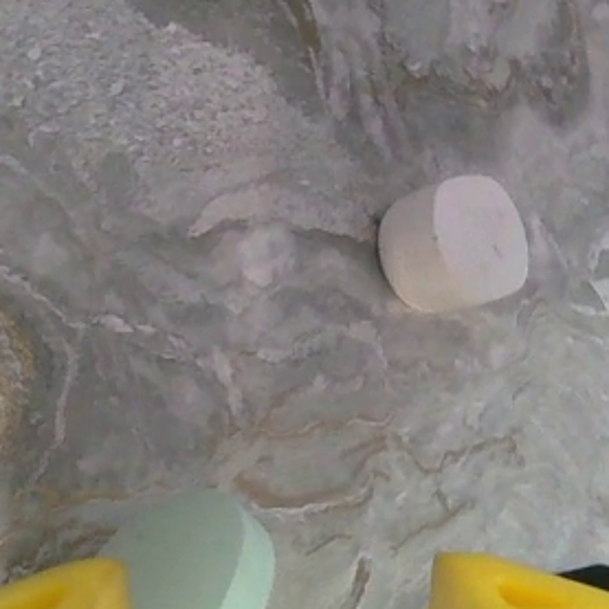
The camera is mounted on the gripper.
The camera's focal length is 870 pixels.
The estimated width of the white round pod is 3.8 cm.
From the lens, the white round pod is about 25.8 cm away.
